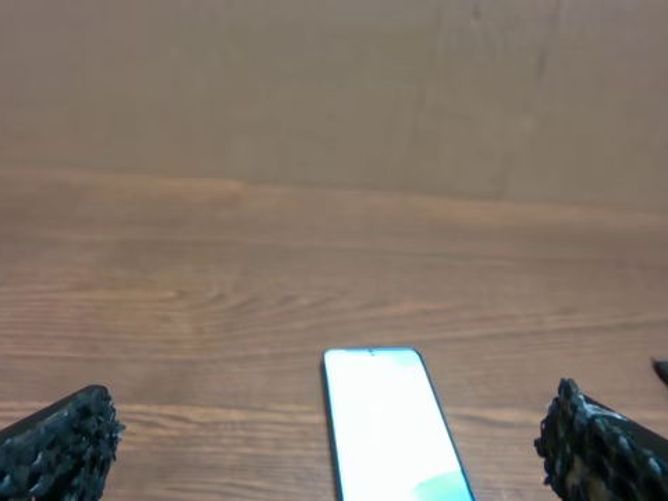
> How far away from the viewer does the surface at (14, 216) sit (cm)? Format: JSON
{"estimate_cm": 48}
> Where along the depth axis is the surface at (13, 344), counting from the camera (cm)? Format: JSON
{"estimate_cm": 32}
> Which of the surface at (327, 415) and the surface at (157, 224) is at the front, depth-wise? Format: JSON
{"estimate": "surface at (327, 415)"}
> Given the surface at (448, 479) and the surface at (651, 280), return the one farther from the camera. Format: JSON
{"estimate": "surface at (651, 280)"}
> What's the depth of the surface at (646, 338) in this frame (cm)? Format: JSON
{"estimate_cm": 40}
> Estimate the true distance between the surface at (157, 224) and the surface at (13, 344). (Unit: cm) Format: JSON
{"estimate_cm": 20}
